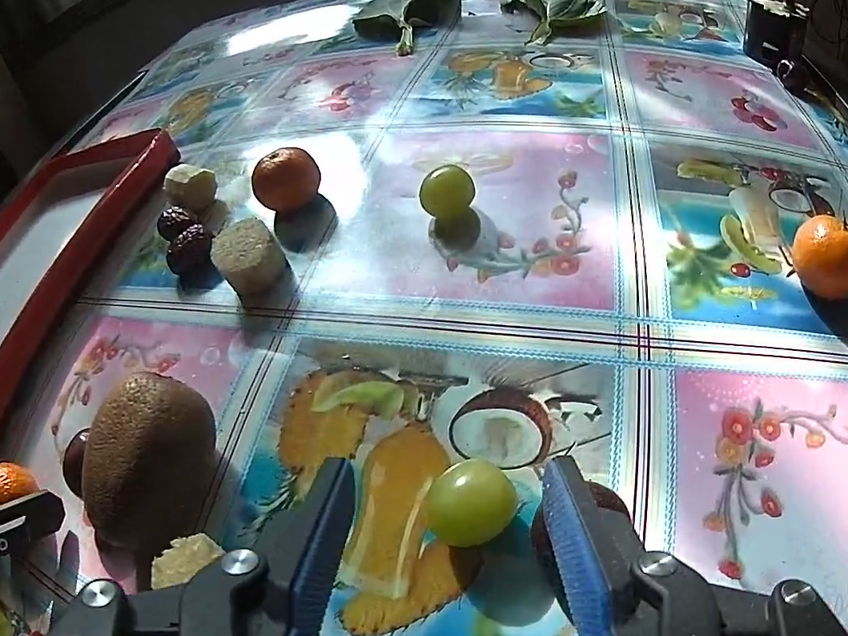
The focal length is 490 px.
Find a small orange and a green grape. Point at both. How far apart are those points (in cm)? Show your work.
Small orange: at (832, 261), depth: about 14.8 cm
Green grape: at (472, 500), depth: about 12.9 cm
Gap across the image: about 16.4 cm
Depth gap = 14.8 - 12.9 = 1.9 cm
Total distance = sqrt(gap across the image^2 + depth gap^2) = sqrt(16.4^2 + 1.9^2) = 16.5 cm
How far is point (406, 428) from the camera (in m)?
0.165
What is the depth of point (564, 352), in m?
0.173
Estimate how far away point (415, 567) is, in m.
0.137
